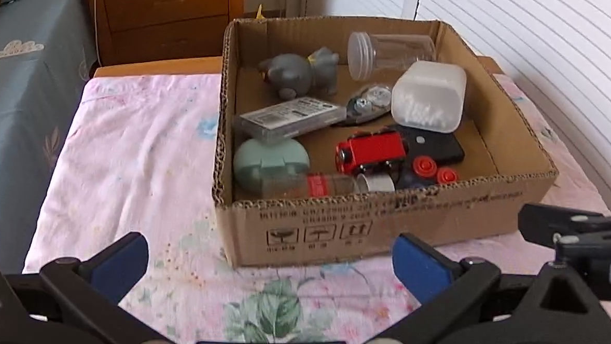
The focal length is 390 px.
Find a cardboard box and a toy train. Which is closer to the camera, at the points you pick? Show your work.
Cardboard box: pixel (384, 228), depth ≈ 24.6 cm
Toy train: pixel (371, 152), depth ≈ 27.3 cm
Comparison: 24.6 < 27.3
Answer: cardboard box
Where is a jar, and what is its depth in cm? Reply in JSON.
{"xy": [389, 54], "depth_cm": 39.6}
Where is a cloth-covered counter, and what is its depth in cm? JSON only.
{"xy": [130, 170], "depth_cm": 33.6}
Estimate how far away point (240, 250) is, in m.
0.250
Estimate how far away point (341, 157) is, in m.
0.279
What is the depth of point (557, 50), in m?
0.459
